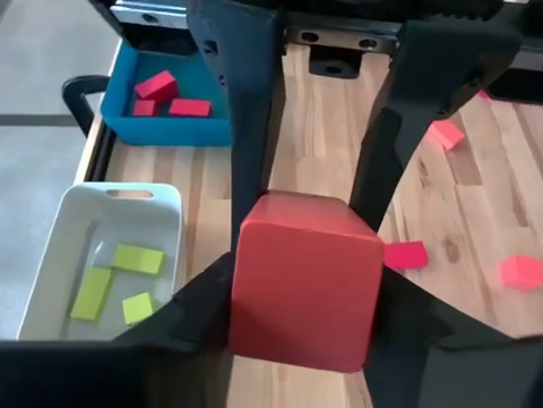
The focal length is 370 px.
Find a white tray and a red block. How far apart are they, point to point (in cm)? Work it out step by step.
White tray: at (105, 219), depth ≈ 48.0 cm
Red block: at (309, 256), depth ≈ 7.6 cm
Gap in the image plane ≈ 21.4 cm
Depth gap = 48.0 - 7.6 = 40.4 cm
Distance = √(gap in the image plane² + depth gap²) = √(21.4² + 40.4²) = 45.7 cm
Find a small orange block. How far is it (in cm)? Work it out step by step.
Location: (523, 273)
Edge pixels: (522, 256), (522, 289)
Size in the image = 289 - 256 = 33 px
Real size ≈ 3.9 cm
Depth = focal length × real size / size in the image = 370 × 3.9 / 33 = 43.7 cm
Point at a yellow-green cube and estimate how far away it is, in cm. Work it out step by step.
Location: (88, 305)
Edge pixels: (83, 319), (101, 267)
Size in the image = √((101 - 83)² + (319 - 267)²) = 55 px
Real size ≈ 6.1 cm
Depth = focal length × real size / size in the image = 370 × 6.1 / 55 = 41.0 cm
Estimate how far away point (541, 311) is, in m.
0.43
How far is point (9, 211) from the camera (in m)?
1.46
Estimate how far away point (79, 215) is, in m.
0.45
